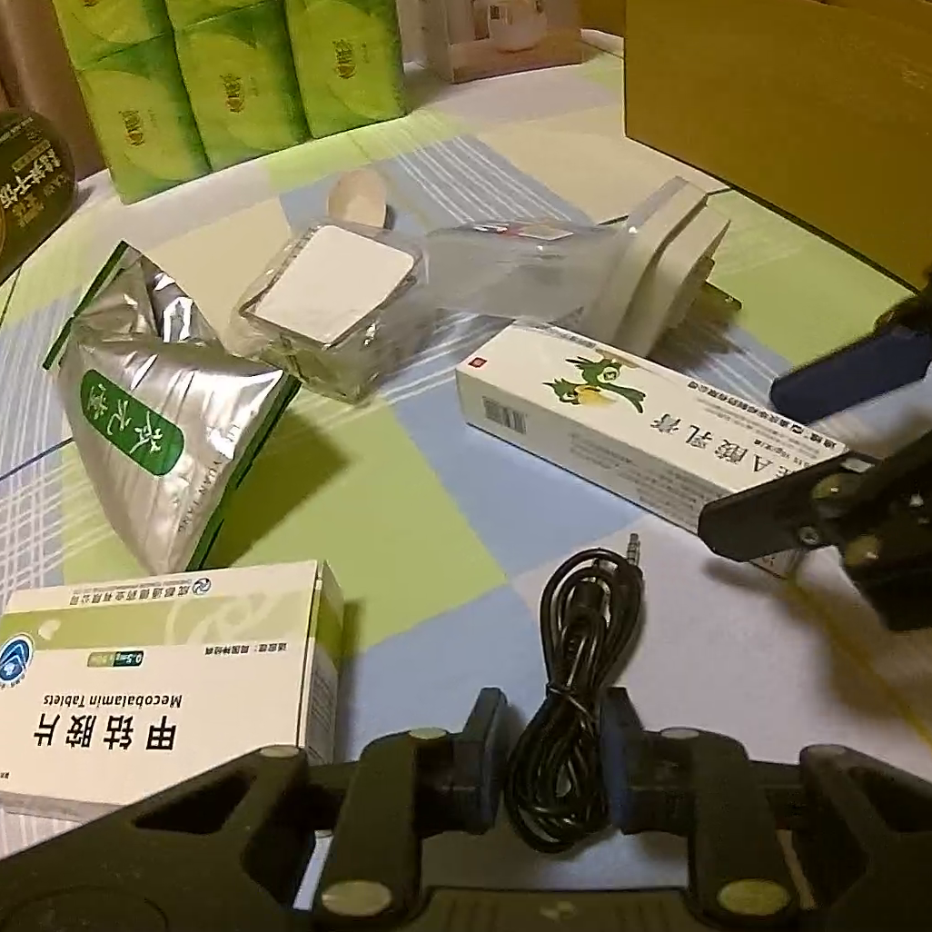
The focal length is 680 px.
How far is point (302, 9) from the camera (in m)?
0.355
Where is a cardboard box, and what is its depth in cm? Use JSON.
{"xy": [652, 435], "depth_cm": 19.8}
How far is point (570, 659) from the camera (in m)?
0.171
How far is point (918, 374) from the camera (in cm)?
17.2
